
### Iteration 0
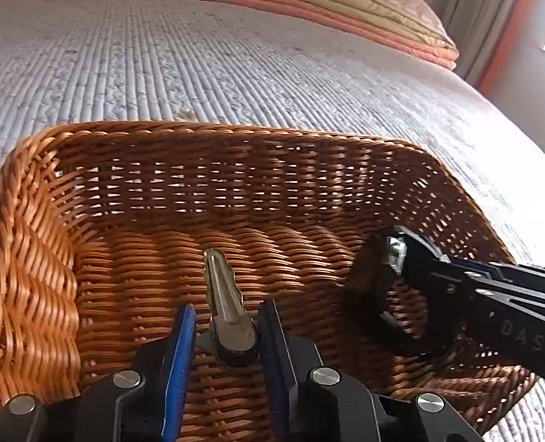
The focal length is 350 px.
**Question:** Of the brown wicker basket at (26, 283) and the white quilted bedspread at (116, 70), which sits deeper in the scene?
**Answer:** the white quilted bedspread

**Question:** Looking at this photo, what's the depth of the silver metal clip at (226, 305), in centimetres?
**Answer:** Estimated at 12.4 cm.

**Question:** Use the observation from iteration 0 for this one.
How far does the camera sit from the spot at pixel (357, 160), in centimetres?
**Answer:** Its depth is about 22.7 cm.


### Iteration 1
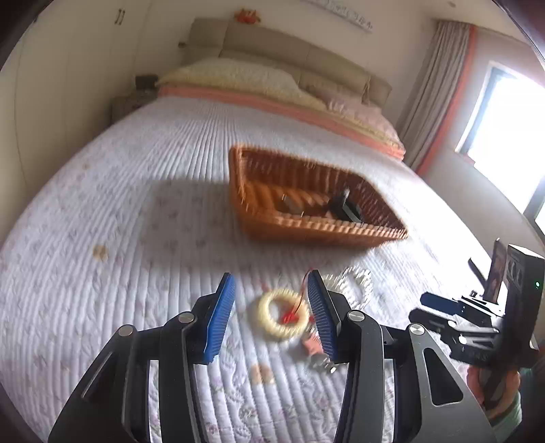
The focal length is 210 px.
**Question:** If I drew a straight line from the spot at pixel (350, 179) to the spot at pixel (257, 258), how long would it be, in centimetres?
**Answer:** Straight line: 27.4 cm.

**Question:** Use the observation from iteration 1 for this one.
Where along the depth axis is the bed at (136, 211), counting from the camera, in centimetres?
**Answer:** 23.3 cm.


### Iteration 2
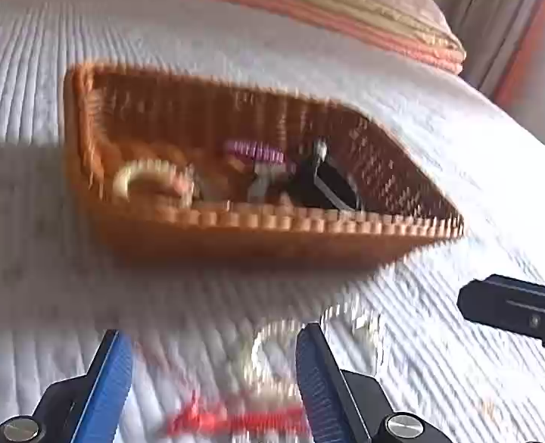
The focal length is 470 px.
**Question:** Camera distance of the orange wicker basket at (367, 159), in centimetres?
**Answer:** Roughly 42.6 cm.


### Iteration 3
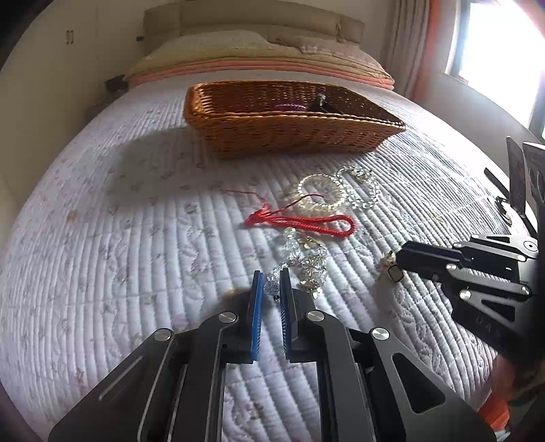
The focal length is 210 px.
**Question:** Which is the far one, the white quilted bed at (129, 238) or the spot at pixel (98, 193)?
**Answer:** Probably the spot at pixel (98, 193).

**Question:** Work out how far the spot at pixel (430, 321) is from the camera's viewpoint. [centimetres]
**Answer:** Roughly 11.3 cm from the viewpoint.

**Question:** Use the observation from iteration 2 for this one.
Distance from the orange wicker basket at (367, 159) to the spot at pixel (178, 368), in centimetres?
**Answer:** Best guess: 27.8 cm.

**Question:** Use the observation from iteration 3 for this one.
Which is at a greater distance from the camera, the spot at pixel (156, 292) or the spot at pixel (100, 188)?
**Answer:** The farther one is the spot at pixel (100, 188).

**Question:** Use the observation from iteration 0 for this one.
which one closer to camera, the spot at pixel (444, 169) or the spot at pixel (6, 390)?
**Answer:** I'd say the spot at pixel (6, 390).

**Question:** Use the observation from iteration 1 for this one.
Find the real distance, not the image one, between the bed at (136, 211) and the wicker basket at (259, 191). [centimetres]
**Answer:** It's about 18.8 cm.

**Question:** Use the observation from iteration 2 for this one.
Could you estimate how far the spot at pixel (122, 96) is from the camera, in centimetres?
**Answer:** The depth is 33.9 cm.

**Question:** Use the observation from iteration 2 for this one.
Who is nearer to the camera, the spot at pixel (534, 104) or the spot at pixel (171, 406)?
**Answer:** Going with the spot at pixel (171, 406).

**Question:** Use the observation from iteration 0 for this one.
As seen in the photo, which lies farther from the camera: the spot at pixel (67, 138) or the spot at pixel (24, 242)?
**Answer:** My answer is the spot at pixel (67, 138).

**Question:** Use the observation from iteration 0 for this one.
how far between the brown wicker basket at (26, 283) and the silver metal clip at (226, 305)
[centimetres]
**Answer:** Straight line: 7.6 cm.

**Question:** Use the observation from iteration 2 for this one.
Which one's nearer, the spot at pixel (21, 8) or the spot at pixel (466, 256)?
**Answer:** I'd say the spot at pixel (466, 256).

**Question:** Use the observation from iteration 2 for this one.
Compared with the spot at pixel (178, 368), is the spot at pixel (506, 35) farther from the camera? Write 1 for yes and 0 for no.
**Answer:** 1

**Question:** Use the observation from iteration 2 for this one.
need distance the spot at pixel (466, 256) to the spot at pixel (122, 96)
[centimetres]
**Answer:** It's about 34.8 cm.

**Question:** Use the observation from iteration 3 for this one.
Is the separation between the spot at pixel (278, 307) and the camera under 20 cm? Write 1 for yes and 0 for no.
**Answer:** 1

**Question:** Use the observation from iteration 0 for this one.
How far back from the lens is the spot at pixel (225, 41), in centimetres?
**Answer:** Its depth is about 52.3 cm.

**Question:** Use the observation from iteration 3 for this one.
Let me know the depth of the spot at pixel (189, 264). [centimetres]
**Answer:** Looks like 13.4 cm.

